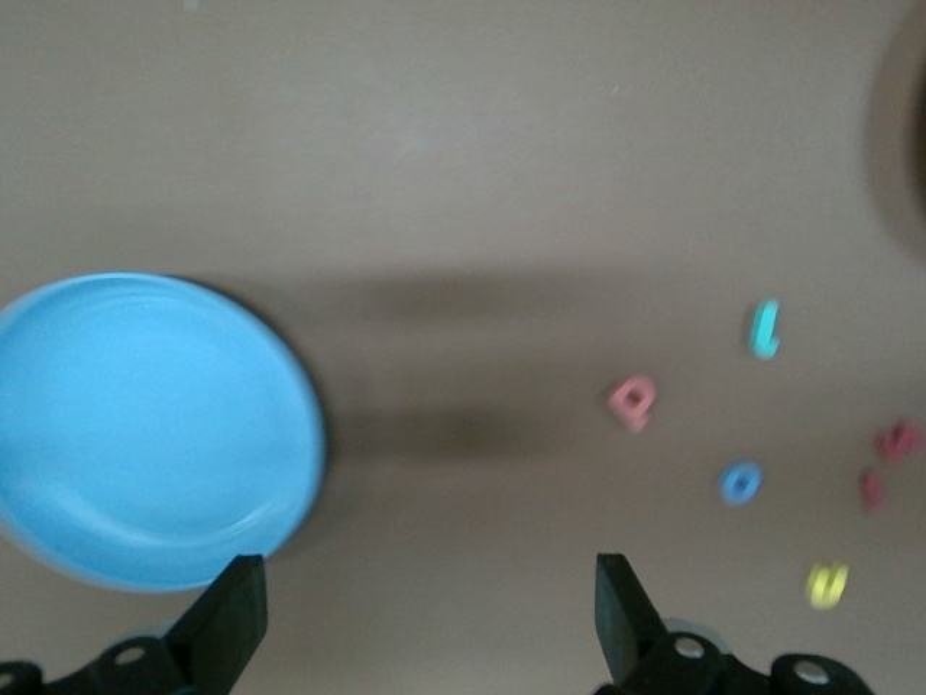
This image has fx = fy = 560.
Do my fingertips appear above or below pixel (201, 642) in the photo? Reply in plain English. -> The fingertips appear above pixel (201, 642) in the photo.
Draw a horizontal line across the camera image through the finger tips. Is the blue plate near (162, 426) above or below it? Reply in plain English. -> In the camera image, the blue plate near (162, 426) is above the finger tips.
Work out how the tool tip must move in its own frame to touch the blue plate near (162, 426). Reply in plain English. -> 17.8 cm to the left, 0.2 cm up and 18.0 cm forward to get there.
